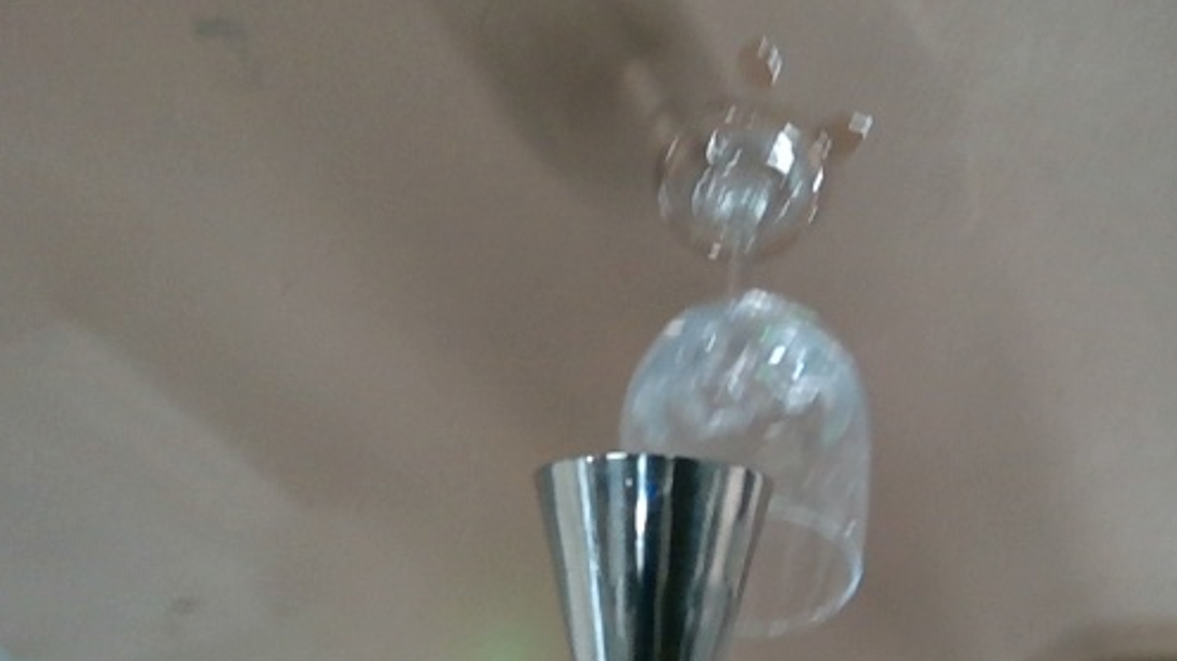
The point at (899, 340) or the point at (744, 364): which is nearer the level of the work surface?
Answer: the point at (899, 340)
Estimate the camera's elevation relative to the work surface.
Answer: 342 mm
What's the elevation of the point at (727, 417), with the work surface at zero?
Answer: 147 mm
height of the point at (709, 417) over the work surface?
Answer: 147 mm
